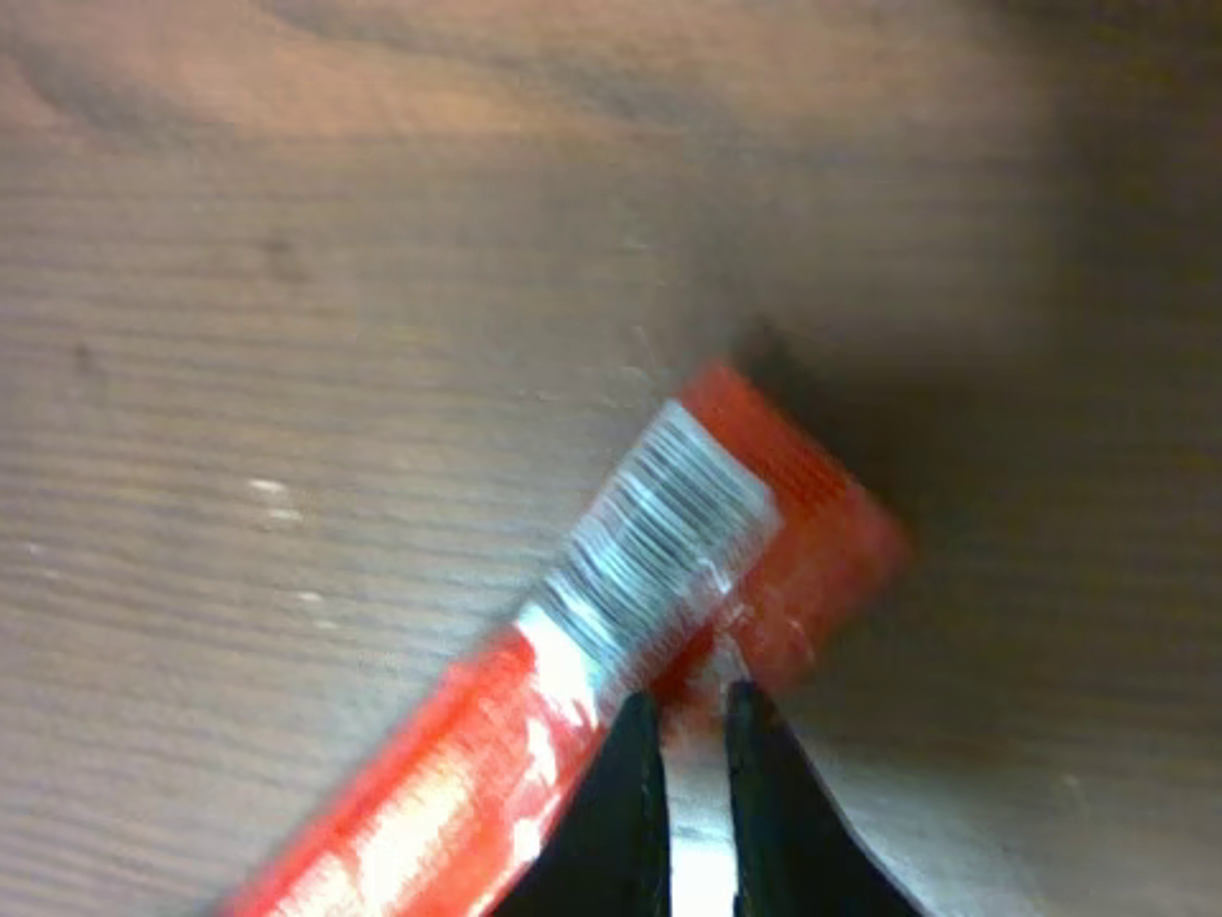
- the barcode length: 3 centimetres
